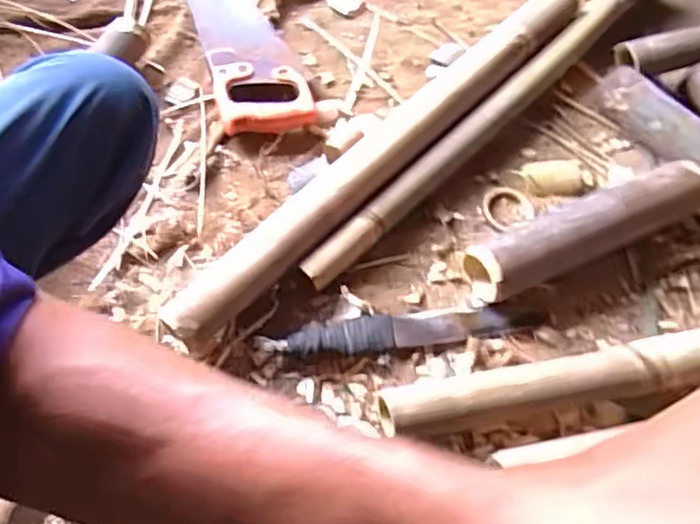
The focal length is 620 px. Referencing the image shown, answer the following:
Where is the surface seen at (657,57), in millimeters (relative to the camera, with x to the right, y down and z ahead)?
(346, -241, 764)

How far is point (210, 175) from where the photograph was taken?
0.702 m

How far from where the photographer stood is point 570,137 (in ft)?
2.530

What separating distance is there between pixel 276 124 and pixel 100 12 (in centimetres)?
32.1

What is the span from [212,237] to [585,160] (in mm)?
433

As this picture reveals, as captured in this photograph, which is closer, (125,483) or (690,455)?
(690,455)

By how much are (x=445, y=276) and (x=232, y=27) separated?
0.427 m

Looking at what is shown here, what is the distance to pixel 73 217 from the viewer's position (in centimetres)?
42.4

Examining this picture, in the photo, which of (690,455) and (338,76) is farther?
(338,76)

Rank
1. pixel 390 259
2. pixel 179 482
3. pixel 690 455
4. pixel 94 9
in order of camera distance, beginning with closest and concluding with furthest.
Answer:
1. pixel 690 455
2. pixel 179 482
3. pixel 390 259
4. pixel 94 9

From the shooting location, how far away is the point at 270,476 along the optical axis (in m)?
0.225

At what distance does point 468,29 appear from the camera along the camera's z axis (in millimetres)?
837

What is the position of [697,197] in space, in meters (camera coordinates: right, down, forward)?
(0.329, -0.070, 0.676)

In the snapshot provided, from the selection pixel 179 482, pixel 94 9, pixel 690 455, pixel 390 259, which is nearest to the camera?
pixel 690 455

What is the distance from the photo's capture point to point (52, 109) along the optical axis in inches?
15.48

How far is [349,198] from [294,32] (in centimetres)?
29.9

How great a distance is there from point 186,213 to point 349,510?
509 millimetres

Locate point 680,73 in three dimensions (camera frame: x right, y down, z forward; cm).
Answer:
(37.9, -22.8, 78.7)

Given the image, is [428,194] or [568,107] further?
[568,107]

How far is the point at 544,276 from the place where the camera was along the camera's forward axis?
0.651 m

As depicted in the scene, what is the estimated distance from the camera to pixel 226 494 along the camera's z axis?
22.8 cm

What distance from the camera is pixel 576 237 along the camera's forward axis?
0.654m

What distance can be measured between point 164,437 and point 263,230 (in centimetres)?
41.2
